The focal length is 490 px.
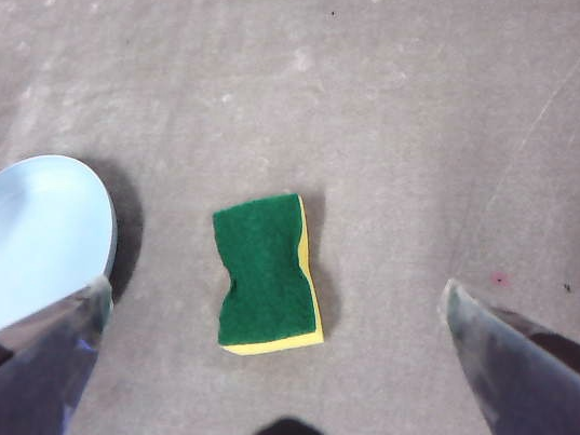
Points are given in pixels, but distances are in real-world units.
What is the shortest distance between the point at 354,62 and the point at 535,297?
230 millimetres

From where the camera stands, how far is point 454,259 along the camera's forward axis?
0.324 meters

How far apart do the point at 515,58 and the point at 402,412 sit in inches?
10.39

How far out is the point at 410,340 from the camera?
314 mm

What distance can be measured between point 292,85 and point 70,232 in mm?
233

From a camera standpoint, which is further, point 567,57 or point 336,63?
point 336,63

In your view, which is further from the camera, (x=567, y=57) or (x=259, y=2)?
(x=259, y=2)

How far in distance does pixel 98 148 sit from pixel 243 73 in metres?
0.158

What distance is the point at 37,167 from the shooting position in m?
0.446

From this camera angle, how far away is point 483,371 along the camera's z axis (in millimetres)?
116

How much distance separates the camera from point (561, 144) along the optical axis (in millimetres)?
330

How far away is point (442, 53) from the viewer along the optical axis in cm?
38.5

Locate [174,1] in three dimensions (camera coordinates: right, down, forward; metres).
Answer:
(-0.124, -0.232, 0.514)

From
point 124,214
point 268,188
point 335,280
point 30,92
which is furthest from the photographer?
point 30,92

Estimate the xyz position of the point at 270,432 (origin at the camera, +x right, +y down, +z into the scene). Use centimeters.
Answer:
(-1.3, 13.8, 32.0)

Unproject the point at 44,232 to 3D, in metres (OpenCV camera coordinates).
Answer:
(-0.221, 0.014, 0.437)

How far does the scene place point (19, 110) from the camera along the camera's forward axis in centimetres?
52.5

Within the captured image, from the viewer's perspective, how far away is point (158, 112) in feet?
1.507

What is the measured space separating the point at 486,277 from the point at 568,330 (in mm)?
52

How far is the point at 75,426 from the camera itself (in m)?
0.363

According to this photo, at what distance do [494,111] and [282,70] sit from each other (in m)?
0.181

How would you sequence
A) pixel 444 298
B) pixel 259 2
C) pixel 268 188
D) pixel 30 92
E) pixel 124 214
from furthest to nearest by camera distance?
pixel 30 92 → pixel 259 2 → pixel 124 214 → pixel 268 188 → pixel 444 298

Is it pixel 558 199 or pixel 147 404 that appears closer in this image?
pixel 558 199
